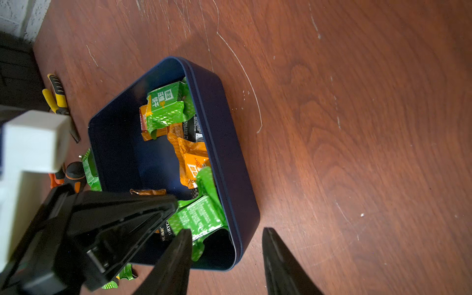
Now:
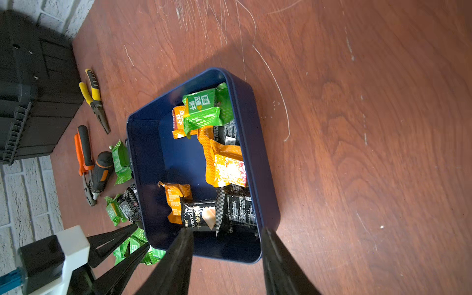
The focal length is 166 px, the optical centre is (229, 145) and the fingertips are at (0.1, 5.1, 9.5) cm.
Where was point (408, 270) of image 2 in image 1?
[392, 258]
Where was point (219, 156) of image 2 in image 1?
[189, 155]
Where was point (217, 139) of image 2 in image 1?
[187, 137]
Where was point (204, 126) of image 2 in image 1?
[171, 124]
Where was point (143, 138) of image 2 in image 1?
[109, 143]
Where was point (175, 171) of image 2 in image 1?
[149, 176]
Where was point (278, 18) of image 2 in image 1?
[240, 0]
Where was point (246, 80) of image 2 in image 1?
[213, 71]
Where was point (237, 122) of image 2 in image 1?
[199, 114]
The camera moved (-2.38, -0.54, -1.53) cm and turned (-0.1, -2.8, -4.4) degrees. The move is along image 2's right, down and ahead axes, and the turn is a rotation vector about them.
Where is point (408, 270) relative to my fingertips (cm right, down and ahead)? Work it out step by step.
In image 1: (392, 258)
Lens distortion: small
With the camera's turn undone = (392, 258) rotated by (0.1, 2.8, 4.4) degrees = (399, 276)
Parallax in x = 399 - 408 = -9 px, too small to triangulate
Depth ~ 14.5 cm
Right of the camera ~ 15.8 cm
Down from the camera ~ 10.3 cm
Offset = (right, down, depth) - fingertips = (15.8, 10.3, 14.5) - (0.1, 5.1, 9.5) = (15.7, 5.2, 5.0) cm
Would closing now pinch that exact spot? no
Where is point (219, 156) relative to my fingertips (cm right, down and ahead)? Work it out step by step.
In image 1: (189, 155)
Lens distortion: small
With the camera's turn undone = (189, 155) rotated by (0.1, 2.8, 4.4) degrees = (197, 152)
Parallax in x = 197 - 219 = -22 px
Pixels from centre = 197 - 229 = -32 px
Depth = (focal length * move right - pixels from centre * move ahead) / parallax = (166 * (-2.38) - (-32) * (-1.53)) / (-22) = (-395.08 - 48.96) / (-22) = -444.04 / (-22) = 20.2 cm
Right of the camera = (x - centre x) * depth / focal length = (219 - 229) * 20.2 / 166 = -1.2 cm
Down from the camera = (y - centre y) * depth / focal length = (156 - 145) * 20.2 / 166 = 1.3 cm
Offset = (right, down, depth) - fingertips = (-1.2, 1.3, 20.2) - (0.1, 5.1, 9.5) = (-1.3, -3.8, 10.7) cm
Would closing now pinch that exact spot? no
